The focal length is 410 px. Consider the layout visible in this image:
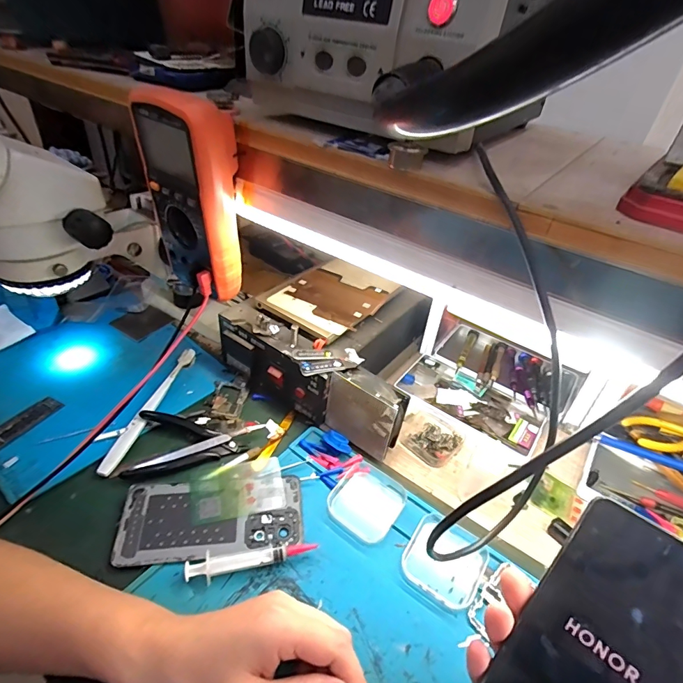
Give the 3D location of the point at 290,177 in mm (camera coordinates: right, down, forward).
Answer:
(-42, -137, 345)

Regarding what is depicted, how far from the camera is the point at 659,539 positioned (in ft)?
0.788

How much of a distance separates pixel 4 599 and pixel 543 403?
0.540 meters

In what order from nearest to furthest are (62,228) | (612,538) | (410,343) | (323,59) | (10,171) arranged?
(612,538)
(323,59)
(10,171)
(62,228)
(410,343)

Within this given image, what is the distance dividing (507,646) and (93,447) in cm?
40.2

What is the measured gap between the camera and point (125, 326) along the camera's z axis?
596 millimetres

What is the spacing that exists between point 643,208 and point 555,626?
24.1 centimetres

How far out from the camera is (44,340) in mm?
547

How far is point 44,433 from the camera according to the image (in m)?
0.430

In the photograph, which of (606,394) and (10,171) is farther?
(606,394)

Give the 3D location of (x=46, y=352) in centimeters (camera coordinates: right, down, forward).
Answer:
(-38.5, 1.4, 53.8)

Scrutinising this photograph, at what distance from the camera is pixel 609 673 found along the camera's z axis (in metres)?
0.215

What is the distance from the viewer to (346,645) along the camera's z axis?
253 mm

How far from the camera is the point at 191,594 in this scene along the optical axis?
32.8 cm

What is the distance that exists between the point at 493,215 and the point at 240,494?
322mm

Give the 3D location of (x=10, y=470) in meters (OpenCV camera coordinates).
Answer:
(-0.318, 0.124, 0.396)

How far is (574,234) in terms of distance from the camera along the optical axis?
231 mm

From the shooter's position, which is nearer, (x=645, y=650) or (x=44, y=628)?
(x=645, y=650)

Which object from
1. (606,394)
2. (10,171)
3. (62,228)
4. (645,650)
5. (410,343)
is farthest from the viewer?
(410,343)

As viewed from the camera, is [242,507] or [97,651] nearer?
[97,651]

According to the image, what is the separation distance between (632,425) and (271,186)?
19.02 inches

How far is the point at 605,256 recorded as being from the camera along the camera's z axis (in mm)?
224

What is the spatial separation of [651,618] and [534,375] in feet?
1.218
